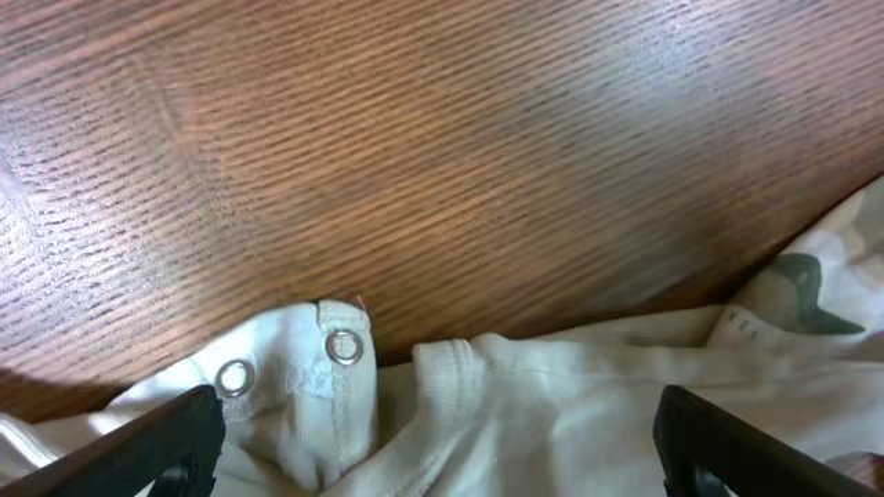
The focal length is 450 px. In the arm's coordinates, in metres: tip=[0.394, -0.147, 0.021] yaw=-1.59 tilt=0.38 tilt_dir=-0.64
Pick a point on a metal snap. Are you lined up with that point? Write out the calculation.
Metal snap: pixel (341, 340)
Where the gripper would land: (416, 359)
Gap right in the image ≈ -0.019 m
Gap up in the image ≈ 0.006 m
Image right, in the arm's axes = (cos(yaw), sin(yaw)) = (cos(-1.59), sin(-1.59)) = (-0.019, -1.000)
Image up, in the arm's axes = (-sin(yaw), cos(yaw)) = (1.000, -0.019)
Move = gap right × image right + gap up × image up = -0.019 × (-0.019, -1.000) + 0.006 × (1.000, -0.019) = (0.006, 0.019) m
Target = tip + move = (0.394, -0.147) + (0.006, 0.019) = (0.400, -0.128) m
Distance to move = √(0.006² + 0.019²) = 0.01992 m
Lined up (within 0.02 m)? 0.01992 < 0.02, so yes
